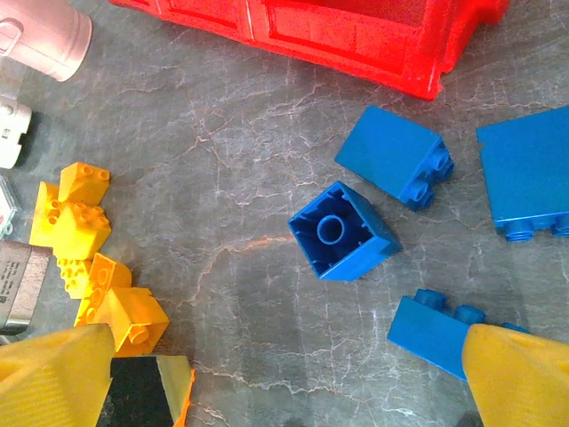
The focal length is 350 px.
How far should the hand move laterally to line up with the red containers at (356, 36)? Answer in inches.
1.3 in right
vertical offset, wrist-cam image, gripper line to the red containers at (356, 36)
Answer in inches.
2.9 in up
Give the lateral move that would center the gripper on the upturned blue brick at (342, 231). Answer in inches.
0.9 in right
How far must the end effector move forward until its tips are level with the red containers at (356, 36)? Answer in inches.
~4.6 in
